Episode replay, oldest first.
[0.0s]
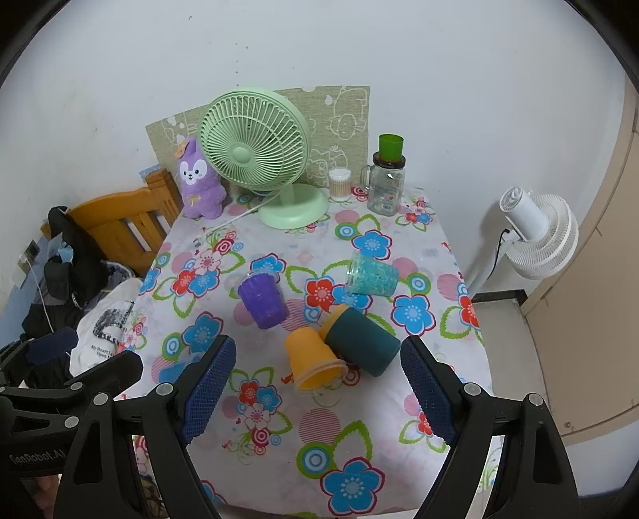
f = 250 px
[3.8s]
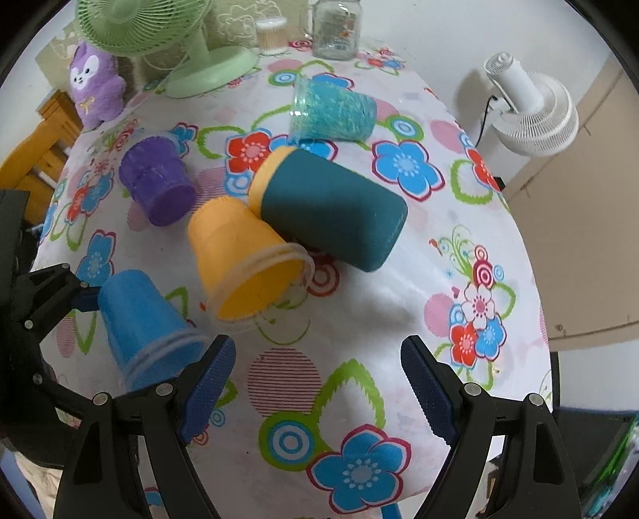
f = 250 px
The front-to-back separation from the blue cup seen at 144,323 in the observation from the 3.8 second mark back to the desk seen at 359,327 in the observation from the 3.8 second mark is three inches.
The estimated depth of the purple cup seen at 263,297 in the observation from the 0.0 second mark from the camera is fifteen inches.
